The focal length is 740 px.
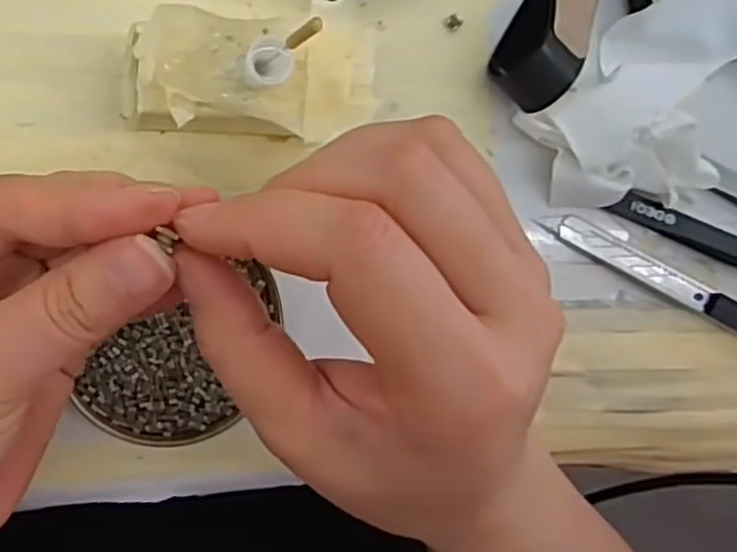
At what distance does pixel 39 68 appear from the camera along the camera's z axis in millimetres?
236

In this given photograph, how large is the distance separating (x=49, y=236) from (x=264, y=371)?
0.196 ft

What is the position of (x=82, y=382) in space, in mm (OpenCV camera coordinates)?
(-97, 36, 241)

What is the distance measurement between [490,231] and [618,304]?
170mm

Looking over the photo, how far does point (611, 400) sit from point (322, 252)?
0.205 meters

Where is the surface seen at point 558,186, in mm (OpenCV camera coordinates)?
(68, -36, 306)

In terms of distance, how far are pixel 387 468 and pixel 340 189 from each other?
67 millimetres

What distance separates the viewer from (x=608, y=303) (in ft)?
1.057

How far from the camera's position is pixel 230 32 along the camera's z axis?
0.753ft

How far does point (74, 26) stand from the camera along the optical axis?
9.45 inches

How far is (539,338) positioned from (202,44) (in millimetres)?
133

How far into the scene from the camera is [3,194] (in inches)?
6.33

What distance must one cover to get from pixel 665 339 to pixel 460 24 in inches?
5.75

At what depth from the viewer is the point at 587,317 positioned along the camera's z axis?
1.046ft

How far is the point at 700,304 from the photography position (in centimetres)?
32.8

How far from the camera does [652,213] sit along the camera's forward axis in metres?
0.322

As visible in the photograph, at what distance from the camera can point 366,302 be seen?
15.2cm

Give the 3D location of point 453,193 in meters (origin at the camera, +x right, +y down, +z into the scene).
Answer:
(0.016, -0.018, 0.163)
